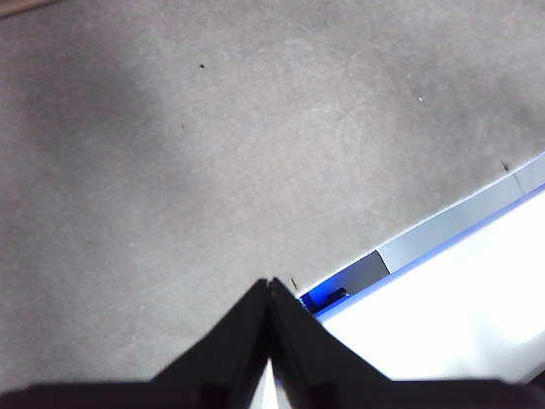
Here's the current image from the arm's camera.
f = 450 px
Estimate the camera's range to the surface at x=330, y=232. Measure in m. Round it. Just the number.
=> 0.34
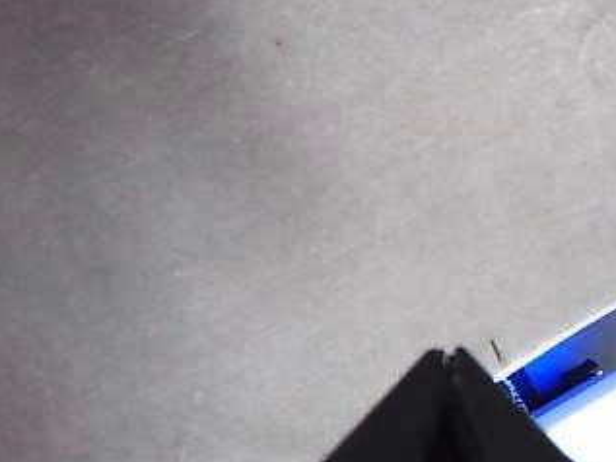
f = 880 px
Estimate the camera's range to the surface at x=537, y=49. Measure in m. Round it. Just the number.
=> 0.34
